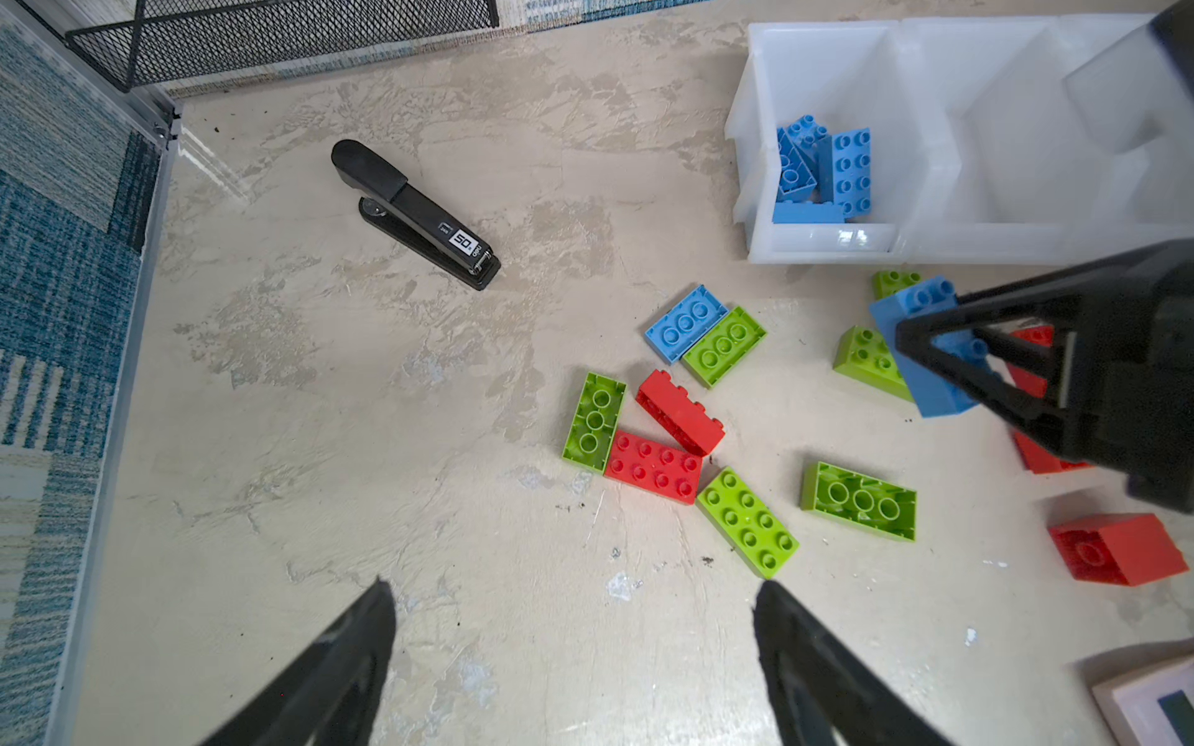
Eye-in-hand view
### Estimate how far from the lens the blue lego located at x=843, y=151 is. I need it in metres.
Roughly 0.339 metres from the viewpoint.

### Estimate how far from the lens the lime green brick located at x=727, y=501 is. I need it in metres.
Roughly 0.283 metres from the viewpoint.

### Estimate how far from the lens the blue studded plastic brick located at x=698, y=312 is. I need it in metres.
Roughly 0.343 metres from the viewpoint.

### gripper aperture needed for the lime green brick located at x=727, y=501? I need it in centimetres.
Around 3.3 centimetres across.

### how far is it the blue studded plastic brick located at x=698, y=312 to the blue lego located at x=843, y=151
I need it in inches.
I'd say 6.7 inches.

